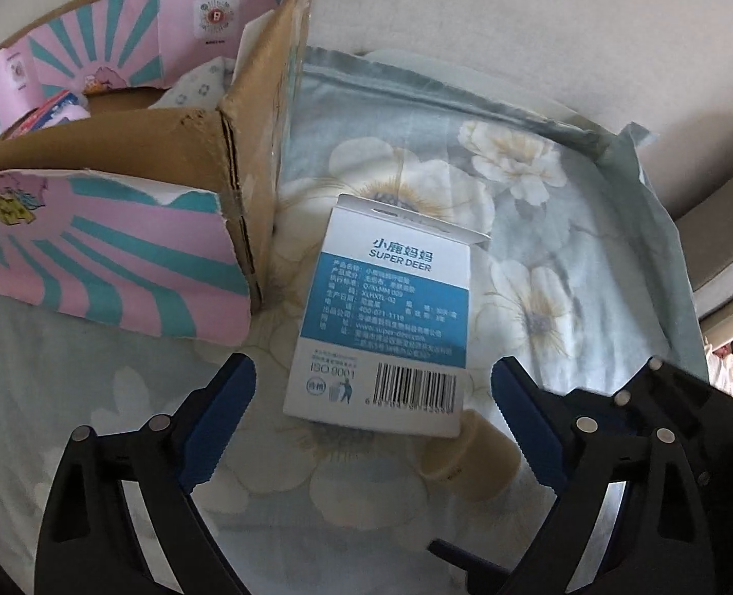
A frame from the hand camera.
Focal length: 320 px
I'd like to know which is nearer the camera: the point at (434, 179) or the point at (342, 372). Tell me briefly.

The point at (342, 372) is nearer.

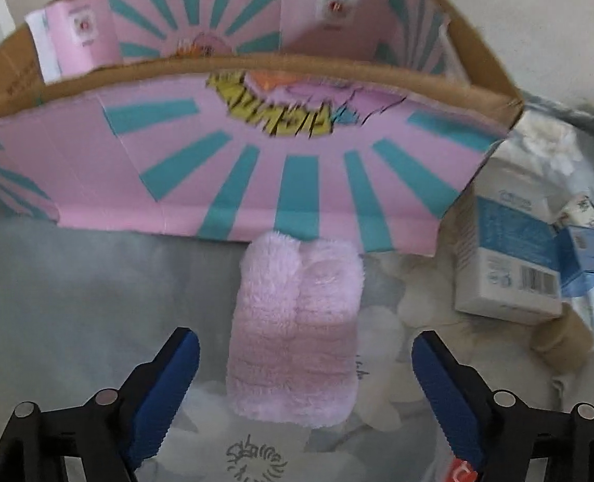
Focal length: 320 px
I'd like to know which is nearer the camera: the point at (400, 137) or the point at (173, 350). Tell me briefly.

The point at (173, 350) is nearer.

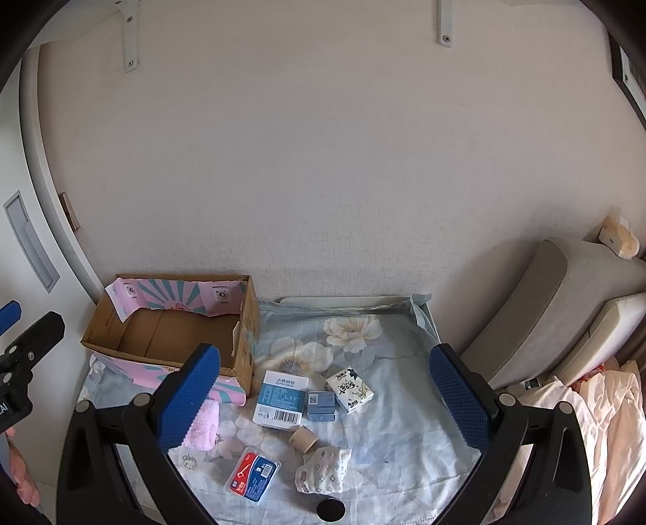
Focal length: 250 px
I'd like to know which is nearer the camera: the point at (266, 326) or the point at (437, 456). Tell me briefly.

The point at (437, 456) is nearer.

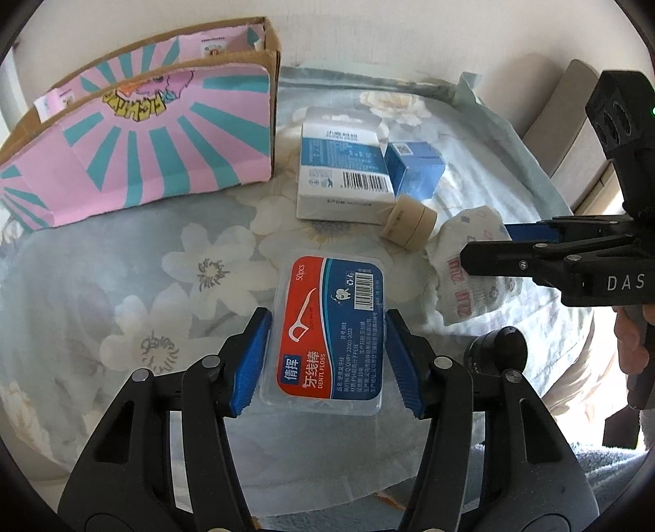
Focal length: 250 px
I'd like to know which is nearer the camera: the point at (335, 259) or the point at (261, 263). Tell me briefly.

The point at (335, 259) is nearer.

